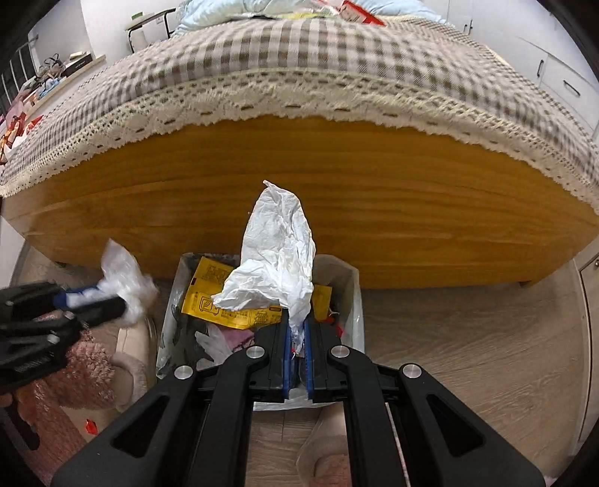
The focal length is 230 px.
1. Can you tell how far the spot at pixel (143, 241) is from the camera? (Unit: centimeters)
30.0 centimeters from the camera.
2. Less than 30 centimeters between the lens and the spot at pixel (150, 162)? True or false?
True
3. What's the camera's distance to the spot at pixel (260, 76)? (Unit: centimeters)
11.6 centimeters or so.
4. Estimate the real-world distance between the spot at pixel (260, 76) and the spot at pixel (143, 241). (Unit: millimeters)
Around 300 millimeters, point to point.
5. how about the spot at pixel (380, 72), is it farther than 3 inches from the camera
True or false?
True
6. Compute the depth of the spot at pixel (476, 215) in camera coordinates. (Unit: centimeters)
Approximately 20.1 centimeters.
